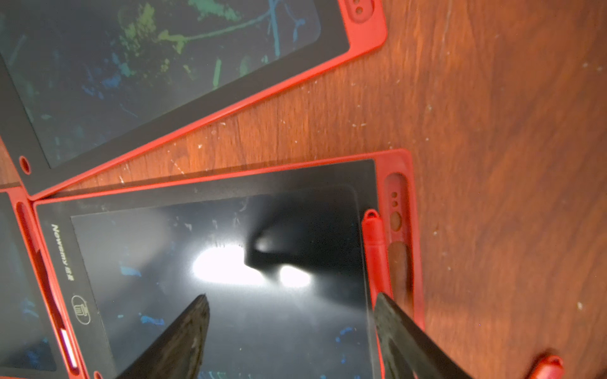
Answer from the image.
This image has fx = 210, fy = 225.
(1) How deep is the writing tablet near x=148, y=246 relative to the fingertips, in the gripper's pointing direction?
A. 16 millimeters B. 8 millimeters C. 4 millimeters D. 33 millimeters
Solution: D
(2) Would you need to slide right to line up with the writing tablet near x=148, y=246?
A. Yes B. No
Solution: B
